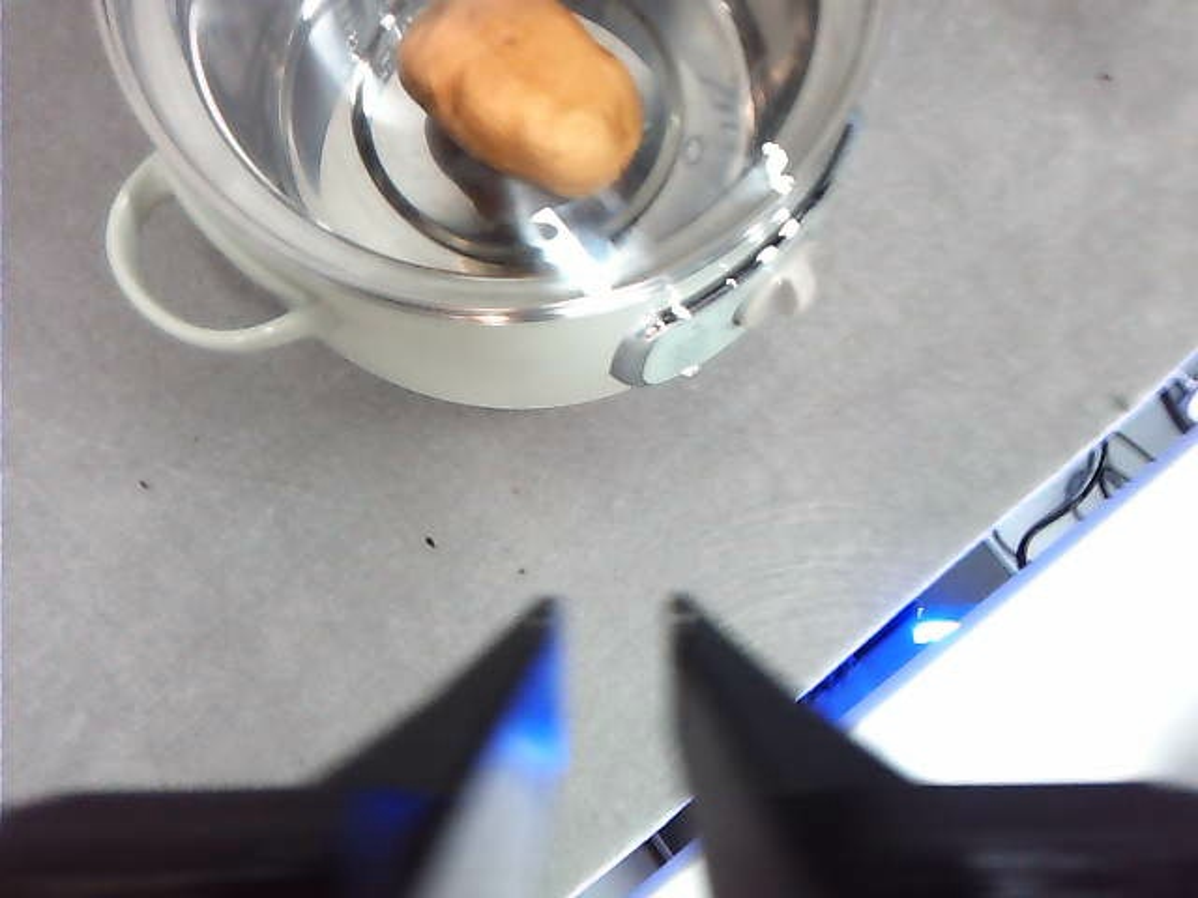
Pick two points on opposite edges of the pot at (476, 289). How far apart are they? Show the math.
Real span ≈ 21.5 cm
Opposite edges: (115, 203), (815, 203)
Span in pixels = 815 − 115 = 700 px
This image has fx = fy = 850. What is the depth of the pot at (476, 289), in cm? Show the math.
Distance from the camera = focal length × real span ÷ span in pixels = 850 × 21.5 ÷ 700 = 26.1 cm
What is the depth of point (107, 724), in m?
0.359
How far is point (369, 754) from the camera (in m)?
0.085
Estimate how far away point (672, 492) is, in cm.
38.2
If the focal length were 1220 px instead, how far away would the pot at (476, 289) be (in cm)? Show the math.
Distance from the camera = focal length × real span ÷ span in pixels = 1220 × 21.5 ÷ 700 = 37.5 cm
